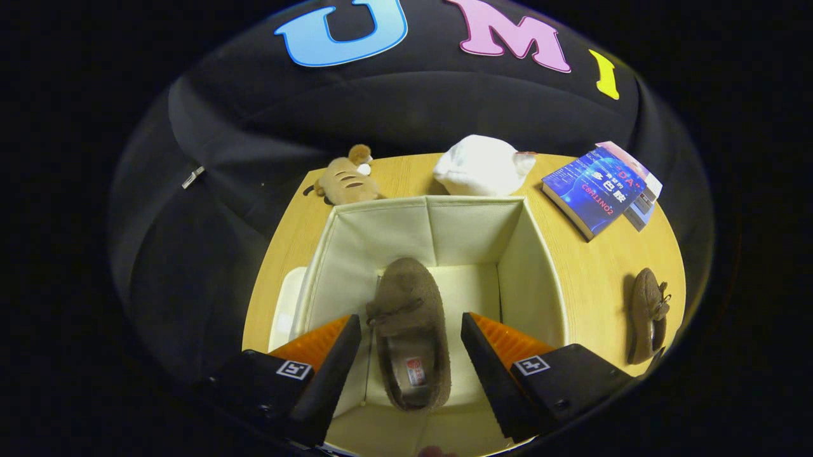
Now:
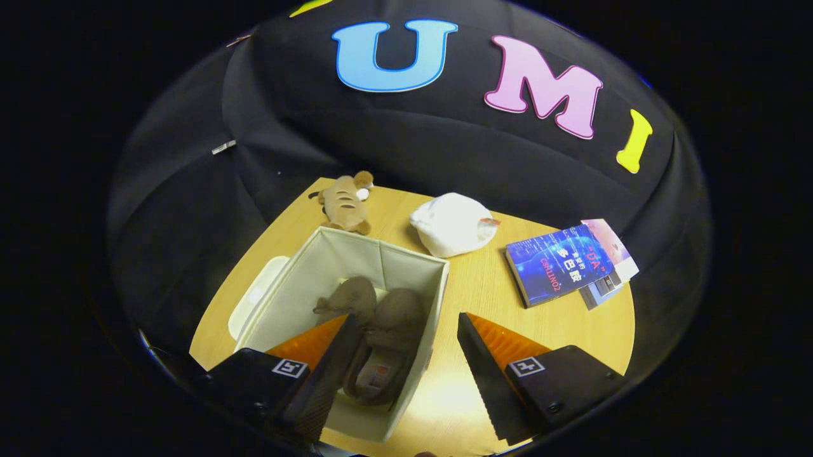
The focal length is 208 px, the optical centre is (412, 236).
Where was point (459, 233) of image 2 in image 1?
[500, 175]
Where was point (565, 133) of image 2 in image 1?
[547, 69]
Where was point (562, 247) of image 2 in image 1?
[594, 170]
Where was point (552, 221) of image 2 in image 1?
[567, 151]
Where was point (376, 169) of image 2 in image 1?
[369, 142]
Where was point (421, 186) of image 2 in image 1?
[423, 147]
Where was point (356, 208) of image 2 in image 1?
[364, 184]
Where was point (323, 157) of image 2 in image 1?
[304, 150]
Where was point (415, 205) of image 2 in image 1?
[431, 162]
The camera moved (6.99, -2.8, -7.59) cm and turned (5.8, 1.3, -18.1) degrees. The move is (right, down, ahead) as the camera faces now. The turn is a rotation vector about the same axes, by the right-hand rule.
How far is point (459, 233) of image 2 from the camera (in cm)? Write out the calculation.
Match in image 1: (500, 175)
Lens distortion: too large to triangulate
Estimated depth ≈ 39.0 cm
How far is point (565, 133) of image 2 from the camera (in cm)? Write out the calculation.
Match in image 1: (547, 69)
Lens distortion: too large to triangulate
Estimated depth ≈ 39.3 cm
